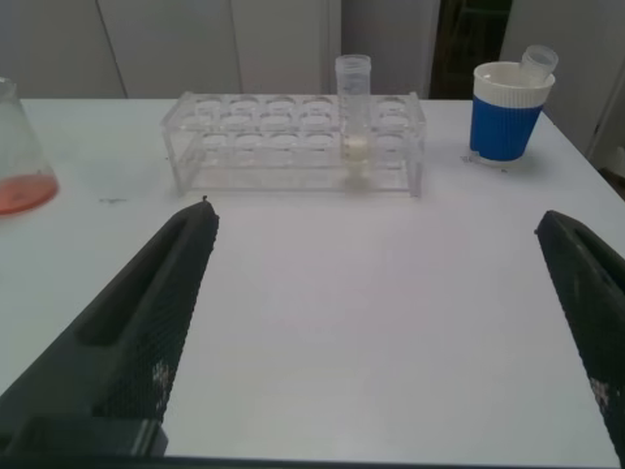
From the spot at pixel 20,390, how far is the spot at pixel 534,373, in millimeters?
269 mm or so.
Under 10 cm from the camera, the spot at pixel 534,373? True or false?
False.
